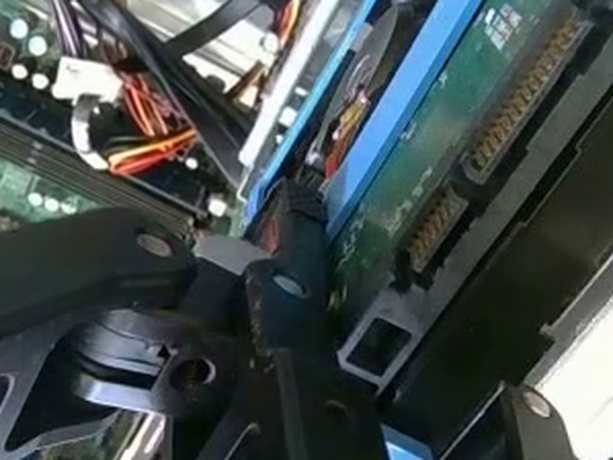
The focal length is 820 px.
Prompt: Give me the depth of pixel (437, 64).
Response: ~14.2 centimeters.

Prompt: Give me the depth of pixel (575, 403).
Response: ~44.9 centimeters.

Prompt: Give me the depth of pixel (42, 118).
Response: ~34.6 centimeters.

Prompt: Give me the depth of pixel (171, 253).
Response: ~11.1 centimeters.

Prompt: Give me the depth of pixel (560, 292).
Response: ~11.7 centimeters.

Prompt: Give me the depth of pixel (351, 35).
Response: ~20.8 centimeters.

